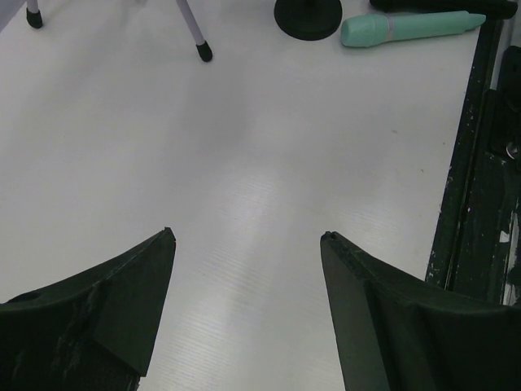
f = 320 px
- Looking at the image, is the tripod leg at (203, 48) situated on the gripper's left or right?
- left
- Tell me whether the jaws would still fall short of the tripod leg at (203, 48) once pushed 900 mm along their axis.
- no
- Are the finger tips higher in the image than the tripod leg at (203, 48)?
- no
